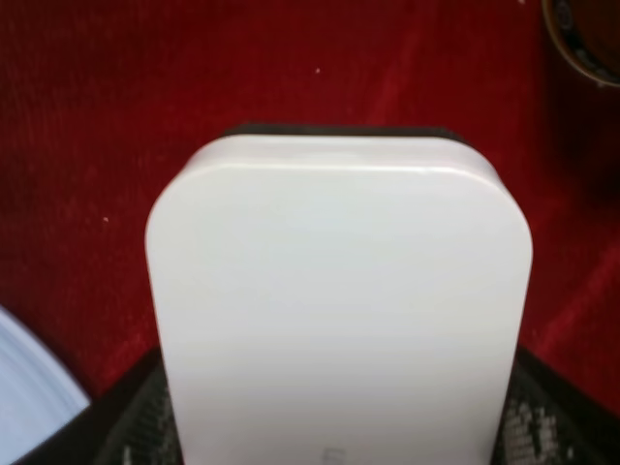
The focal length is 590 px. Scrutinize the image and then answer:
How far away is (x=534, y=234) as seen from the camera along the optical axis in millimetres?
203

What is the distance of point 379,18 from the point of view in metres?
0.182

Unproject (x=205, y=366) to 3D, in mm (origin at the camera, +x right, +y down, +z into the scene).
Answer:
(-17, 22, 98)

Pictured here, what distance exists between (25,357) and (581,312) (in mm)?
184

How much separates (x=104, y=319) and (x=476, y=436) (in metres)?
0.127

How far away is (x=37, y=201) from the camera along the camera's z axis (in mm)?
179

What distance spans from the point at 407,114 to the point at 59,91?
0.345 feet

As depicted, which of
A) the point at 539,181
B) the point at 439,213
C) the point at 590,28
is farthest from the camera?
the point at 539,181

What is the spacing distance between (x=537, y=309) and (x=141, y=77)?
0.152m

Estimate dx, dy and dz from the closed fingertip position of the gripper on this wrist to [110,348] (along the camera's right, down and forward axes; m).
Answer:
(-0.067, 0.007, 0.070)

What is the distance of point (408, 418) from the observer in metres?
0.102

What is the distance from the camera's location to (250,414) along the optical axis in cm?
10.2

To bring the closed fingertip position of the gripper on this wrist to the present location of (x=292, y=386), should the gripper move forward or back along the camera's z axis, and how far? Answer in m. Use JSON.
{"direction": "back", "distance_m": 0.021}

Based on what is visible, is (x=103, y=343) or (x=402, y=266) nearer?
(x=402, y=266)

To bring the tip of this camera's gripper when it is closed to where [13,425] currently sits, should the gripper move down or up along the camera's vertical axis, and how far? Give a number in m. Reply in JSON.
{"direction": "down", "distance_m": 0.028}

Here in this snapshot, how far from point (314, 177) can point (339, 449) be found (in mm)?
51

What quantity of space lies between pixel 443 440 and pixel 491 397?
0.039 feet

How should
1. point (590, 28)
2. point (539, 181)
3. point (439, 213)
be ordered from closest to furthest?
1. point (439, 213)
2. point (590, 28)
3. point (539, 181)

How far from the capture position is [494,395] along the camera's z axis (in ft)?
0.326

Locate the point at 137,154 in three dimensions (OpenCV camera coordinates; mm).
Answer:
(-53, -24, 180)

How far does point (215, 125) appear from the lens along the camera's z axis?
0.182 m

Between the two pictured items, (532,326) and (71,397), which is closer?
(71,397)

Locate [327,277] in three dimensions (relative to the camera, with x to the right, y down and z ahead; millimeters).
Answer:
(2, 7, 89)

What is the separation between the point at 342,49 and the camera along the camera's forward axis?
0.182m

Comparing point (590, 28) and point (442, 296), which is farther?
point (590, 28)

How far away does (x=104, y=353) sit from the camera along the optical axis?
190 mm

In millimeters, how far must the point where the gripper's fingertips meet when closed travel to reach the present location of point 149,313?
89
